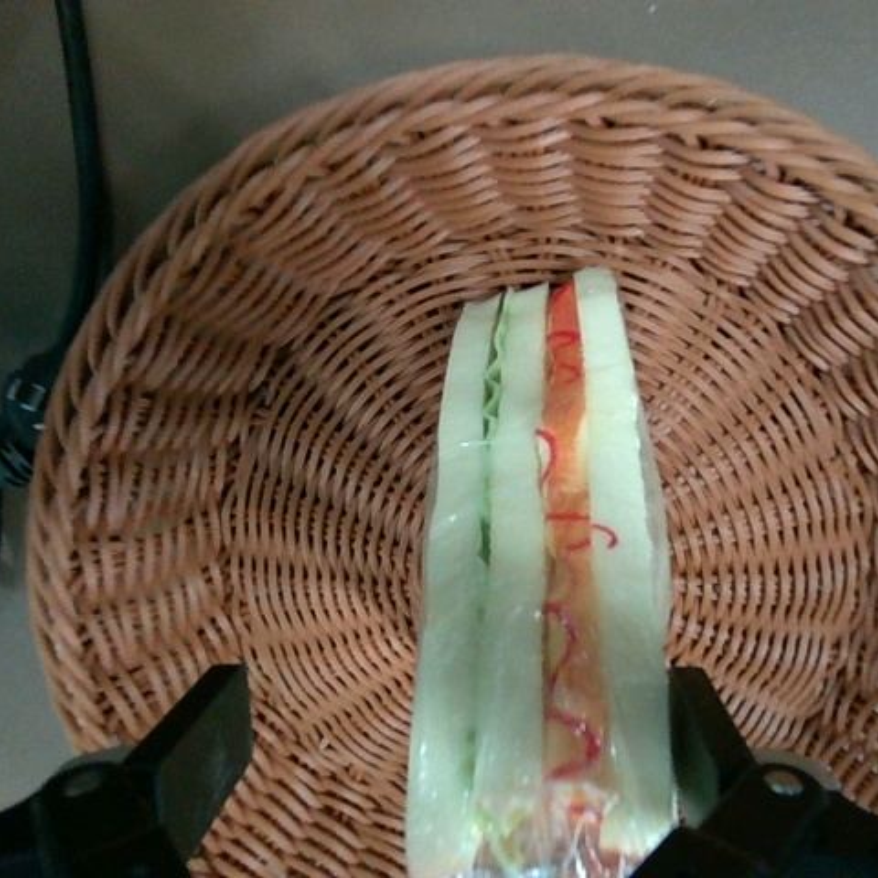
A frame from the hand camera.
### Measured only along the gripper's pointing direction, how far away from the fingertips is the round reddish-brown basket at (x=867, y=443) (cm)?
Looks like 6.1 centimetres.

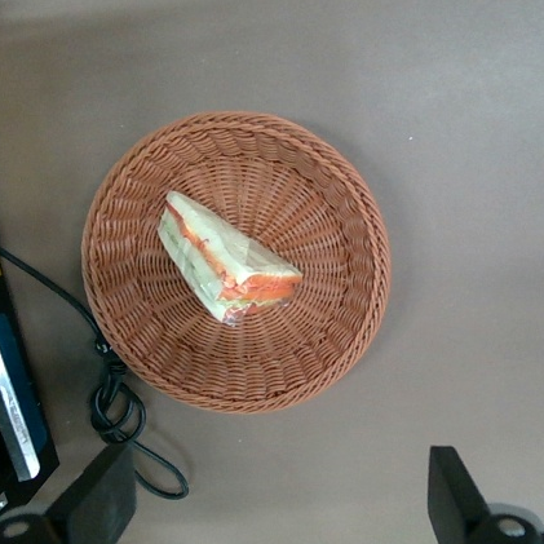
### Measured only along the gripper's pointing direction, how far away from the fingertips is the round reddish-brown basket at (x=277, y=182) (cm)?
Looks like 35.0 centimetres.

